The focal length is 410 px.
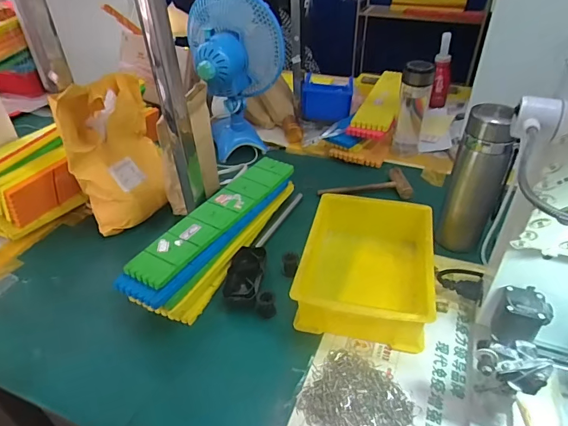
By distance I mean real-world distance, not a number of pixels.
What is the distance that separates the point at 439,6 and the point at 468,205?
1.585 metres

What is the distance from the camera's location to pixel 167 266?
1.827ft

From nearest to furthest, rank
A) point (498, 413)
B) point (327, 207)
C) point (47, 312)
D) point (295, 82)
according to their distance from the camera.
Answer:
point (498, 413), point (47, 312), point (327, 207), point (295, 82)

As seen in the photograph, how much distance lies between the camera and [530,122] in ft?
1.188

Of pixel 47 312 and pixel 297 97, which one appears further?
pixel 297 97

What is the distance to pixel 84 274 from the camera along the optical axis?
0.640 m

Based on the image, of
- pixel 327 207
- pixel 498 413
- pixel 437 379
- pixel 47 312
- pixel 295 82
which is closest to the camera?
pixel 498 413

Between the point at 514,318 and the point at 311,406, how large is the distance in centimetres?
25.0

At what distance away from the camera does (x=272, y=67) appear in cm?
83.8

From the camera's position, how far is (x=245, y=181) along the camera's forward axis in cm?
70.9

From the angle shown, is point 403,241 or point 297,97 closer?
point 403,241

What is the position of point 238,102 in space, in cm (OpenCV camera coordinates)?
(-9.5, -23.1, 86.1)

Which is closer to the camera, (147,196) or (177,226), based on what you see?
(177,226)

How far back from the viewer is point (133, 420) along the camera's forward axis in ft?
1.534

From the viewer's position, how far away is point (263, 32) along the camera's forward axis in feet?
2.643

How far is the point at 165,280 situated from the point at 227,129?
451 mm

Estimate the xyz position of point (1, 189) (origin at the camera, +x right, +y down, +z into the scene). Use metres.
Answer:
(-0.442, -0.037, 0.651)

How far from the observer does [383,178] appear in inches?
34.65

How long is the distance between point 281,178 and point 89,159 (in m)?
0.316

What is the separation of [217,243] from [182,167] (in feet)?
0.417

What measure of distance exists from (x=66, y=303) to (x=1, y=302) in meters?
0.096

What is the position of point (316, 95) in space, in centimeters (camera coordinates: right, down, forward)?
(9.1, -32.7, 114.8)

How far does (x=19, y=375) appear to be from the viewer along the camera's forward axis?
0.510 m
